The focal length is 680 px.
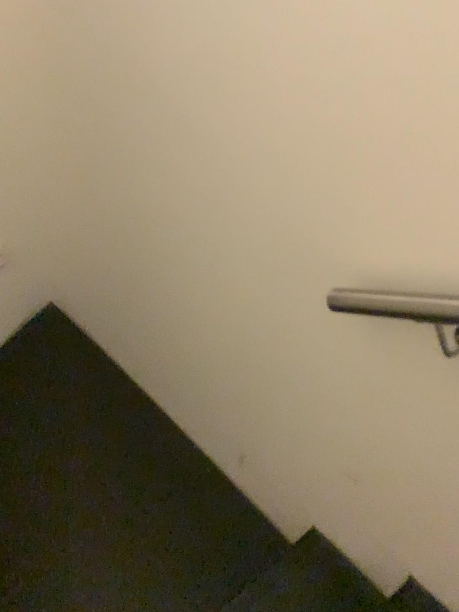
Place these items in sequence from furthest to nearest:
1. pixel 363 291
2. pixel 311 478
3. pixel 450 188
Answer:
pixel 311 478, pixel 363 291, pixel 450 188

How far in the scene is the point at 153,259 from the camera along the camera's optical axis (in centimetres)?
179

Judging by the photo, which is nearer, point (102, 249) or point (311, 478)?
point (311, 478)

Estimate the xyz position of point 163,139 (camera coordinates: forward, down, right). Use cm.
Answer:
(150, -37, -15)

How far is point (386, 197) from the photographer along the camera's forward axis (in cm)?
107

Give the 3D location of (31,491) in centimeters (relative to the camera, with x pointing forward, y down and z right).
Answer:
(202, 55, -59)

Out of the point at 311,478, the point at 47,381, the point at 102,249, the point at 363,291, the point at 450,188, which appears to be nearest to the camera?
the point at 450,188

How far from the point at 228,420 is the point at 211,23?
1.05 m

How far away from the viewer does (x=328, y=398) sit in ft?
4.75

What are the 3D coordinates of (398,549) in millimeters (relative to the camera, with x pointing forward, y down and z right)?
(1502, 538, 374)

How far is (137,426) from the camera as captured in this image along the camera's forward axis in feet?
7.23

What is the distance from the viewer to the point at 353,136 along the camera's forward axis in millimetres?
1067

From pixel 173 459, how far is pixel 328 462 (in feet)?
2.24

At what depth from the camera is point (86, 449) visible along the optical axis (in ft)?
7.01

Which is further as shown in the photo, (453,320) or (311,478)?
(311,478)

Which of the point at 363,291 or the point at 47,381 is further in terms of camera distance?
the point at 47,381

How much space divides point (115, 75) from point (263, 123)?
19.2 inches

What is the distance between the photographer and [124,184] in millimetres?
1734

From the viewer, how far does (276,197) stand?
128 cm

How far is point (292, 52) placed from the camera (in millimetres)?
1086

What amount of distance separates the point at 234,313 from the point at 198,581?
0.77 metres

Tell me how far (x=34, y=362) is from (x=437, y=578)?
152cm

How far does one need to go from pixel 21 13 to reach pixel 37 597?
1517 mm
